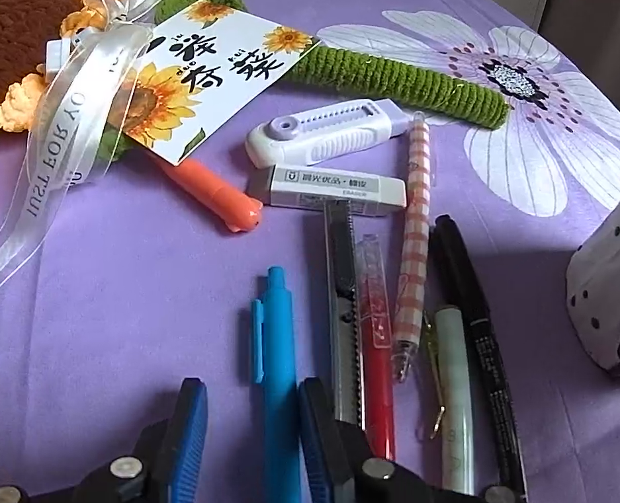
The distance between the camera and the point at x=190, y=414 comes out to 9.0 cm.
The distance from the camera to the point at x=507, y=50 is 27.3 cm.
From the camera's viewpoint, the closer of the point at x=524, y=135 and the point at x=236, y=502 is the point at x=236, y=502.
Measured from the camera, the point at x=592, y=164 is 20.3 cm away.
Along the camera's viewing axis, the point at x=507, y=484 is 10.3 cm out.
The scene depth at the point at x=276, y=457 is 10.8 cm.
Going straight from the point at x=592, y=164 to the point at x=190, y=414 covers 25.2 cm.
